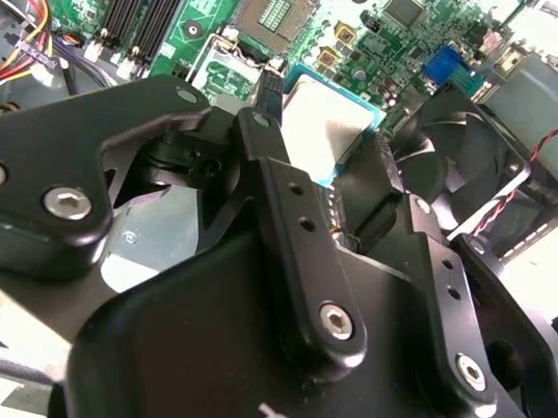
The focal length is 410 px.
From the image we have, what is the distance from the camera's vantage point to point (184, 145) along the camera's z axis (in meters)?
0.106

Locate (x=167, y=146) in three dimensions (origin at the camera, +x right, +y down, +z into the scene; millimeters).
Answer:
(-28, -16, 105)

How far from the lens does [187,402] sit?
5.4cm

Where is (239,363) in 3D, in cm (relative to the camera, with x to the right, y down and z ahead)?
(-0.6, 2.3, 6.2)

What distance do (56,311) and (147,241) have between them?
5.45 inches

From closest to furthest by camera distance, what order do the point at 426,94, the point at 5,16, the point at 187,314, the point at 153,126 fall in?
the point at 187,314
the point at 153,126
the point at 5,16
the point at 426,94

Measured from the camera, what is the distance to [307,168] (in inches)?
6.39

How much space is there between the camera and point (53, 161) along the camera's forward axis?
71mm

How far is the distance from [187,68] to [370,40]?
12.1cm

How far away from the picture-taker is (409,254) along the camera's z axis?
10.5cm

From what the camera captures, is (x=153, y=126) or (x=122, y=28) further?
(x=122, y=28)

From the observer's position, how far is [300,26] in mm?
253

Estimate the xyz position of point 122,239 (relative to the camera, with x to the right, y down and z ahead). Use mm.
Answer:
(-72, 14, 192)

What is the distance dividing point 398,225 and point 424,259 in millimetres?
22

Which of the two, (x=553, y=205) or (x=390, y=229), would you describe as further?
(x=553, y=205)

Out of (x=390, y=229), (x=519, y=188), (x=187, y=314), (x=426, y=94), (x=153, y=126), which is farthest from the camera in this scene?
(x=426, y=94)

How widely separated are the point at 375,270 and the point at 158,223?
0.144 metres

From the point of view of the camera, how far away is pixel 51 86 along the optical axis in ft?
0.950

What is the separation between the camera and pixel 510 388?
0.334ft

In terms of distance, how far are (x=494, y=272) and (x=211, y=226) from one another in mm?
81

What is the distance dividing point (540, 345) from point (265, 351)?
0.247 feet

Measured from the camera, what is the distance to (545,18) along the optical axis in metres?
0.224

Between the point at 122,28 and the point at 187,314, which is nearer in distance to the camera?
the point at 187,314
